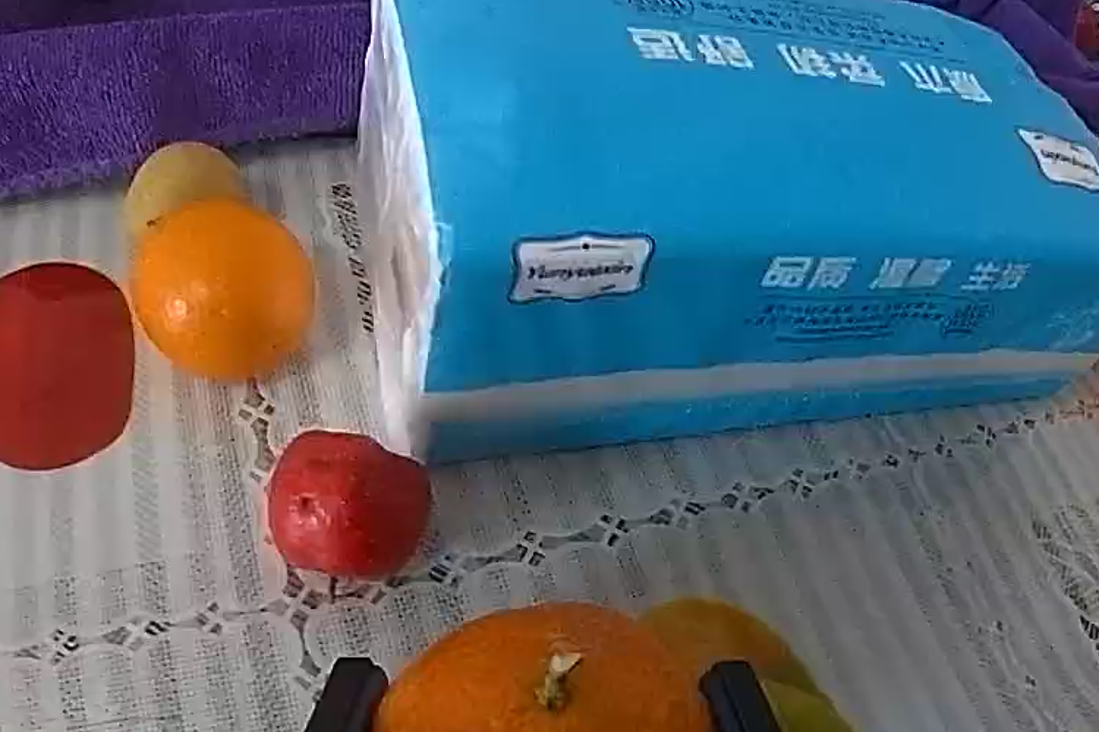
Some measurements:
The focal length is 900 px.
- the small red fruit near column 340, row 498 aperture needed: 2.4 cm
- distance the blue tissue pack near column 658, row 201 to the small red fruit near column 340, row 498: 6.1 cm
- the blue tissue pack near column 658, row 201 depth value: 11.9 cm
